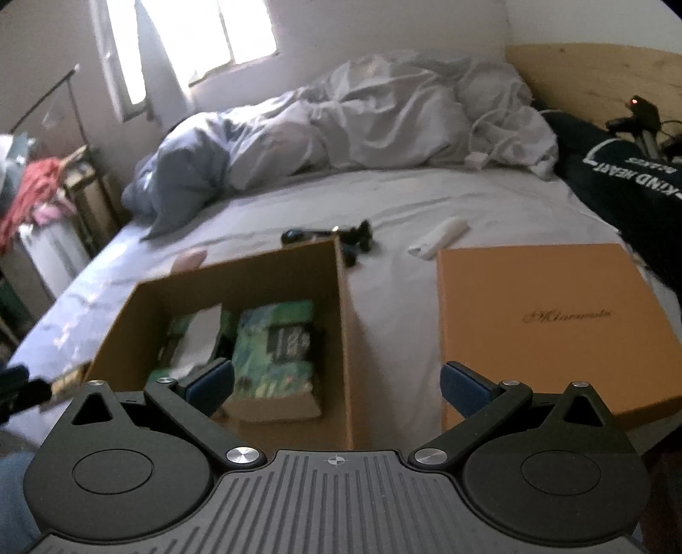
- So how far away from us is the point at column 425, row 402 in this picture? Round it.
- 29 cm
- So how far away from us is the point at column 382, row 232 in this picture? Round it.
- 57 cm
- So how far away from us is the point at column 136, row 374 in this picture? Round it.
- 32 cm
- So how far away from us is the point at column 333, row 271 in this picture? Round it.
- 37 cm
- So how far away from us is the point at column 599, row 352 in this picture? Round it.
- 22 cm
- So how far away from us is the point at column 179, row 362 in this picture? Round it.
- 32 cm
